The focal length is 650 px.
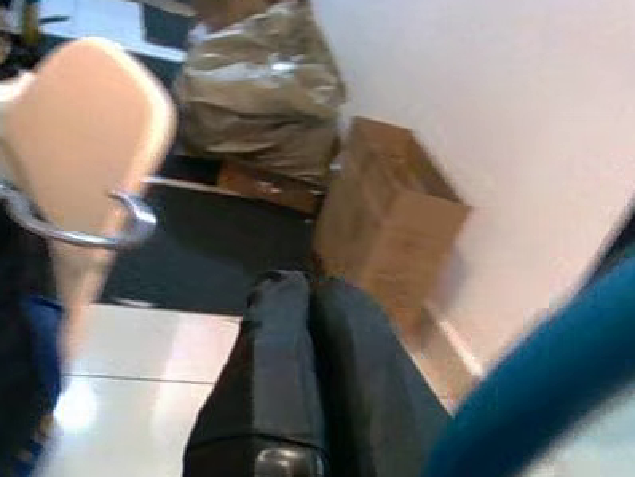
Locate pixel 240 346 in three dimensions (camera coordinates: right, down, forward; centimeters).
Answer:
(-1.0, 1.4, 8.6)

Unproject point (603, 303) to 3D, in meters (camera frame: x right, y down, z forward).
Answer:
(0.021, 0.005, 0.051)

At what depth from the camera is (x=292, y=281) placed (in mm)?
101

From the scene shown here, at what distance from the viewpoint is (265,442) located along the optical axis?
0.071 m

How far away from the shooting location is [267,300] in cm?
9.5

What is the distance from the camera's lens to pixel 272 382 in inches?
2.97

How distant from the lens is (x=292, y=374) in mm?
78

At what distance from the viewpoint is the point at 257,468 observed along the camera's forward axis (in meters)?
0.071

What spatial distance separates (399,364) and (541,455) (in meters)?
0.029

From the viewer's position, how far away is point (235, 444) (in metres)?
0.071

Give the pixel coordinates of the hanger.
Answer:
(530, 391)

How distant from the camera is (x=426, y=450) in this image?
0.077m
